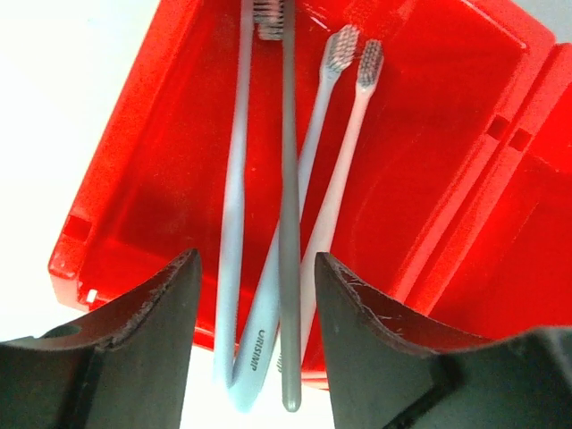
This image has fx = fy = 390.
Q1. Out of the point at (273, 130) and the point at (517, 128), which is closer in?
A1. The point at (517, 128).

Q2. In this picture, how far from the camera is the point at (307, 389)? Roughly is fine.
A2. 25 cm.

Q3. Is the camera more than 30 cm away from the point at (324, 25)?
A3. No.

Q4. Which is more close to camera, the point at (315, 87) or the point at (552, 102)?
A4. The point at (552, 102).

